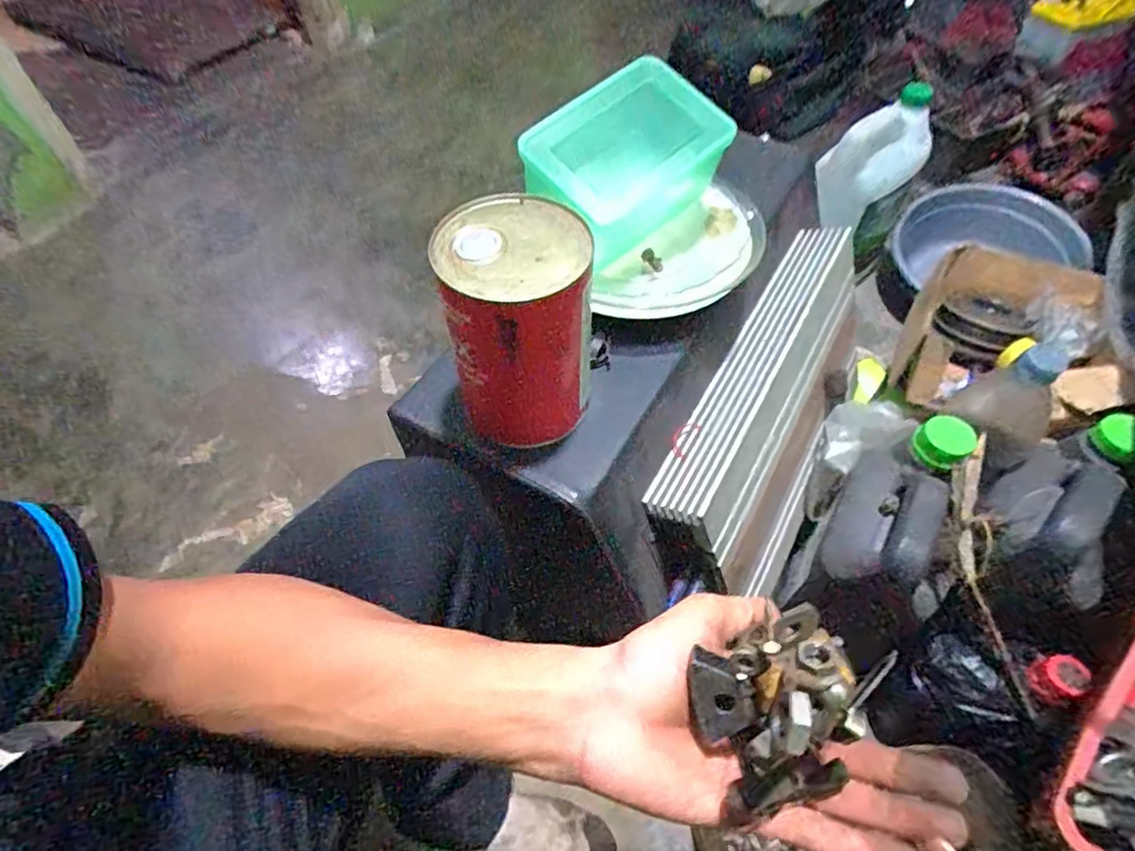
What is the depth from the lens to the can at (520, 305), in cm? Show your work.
Edges: (512, 193), (512, 448)
Real size across the line of sight ≈ 18.3 cm
Apparent size = 448 − 193 = 255 px
Focal length ≈ 600 px
Distance from the camera = focal length × real size ÷ apparent size = 600 × 18.3 ÷ 255 = 43.1 cm
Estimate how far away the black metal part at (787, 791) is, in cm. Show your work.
Edges: (726, 808), (845, 766)
Real size across the line of sight ≈ 5.5 cm
Apparent size = √((845 − 726)² + (808 − 766)²) = 126 px
Distance from the camera = focal length × real size ÷ apparent size = 600 × 5.5 ÷ 126 = 26.2 cm
